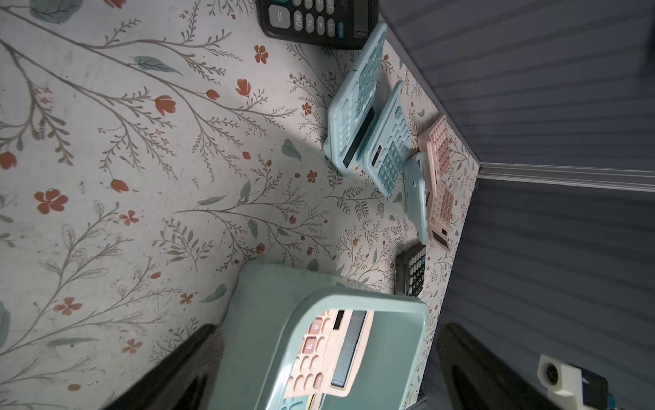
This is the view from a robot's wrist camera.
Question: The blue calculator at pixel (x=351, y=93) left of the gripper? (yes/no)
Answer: No.

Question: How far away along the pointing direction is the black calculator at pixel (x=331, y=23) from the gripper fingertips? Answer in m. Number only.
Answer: 0.261

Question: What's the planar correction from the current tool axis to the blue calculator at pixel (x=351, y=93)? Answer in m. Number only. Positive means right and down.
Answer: (0.025, -0.077)

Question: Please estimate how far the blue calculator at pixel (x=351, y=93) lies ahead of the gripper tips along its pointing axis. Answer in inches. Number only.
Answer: 7.3

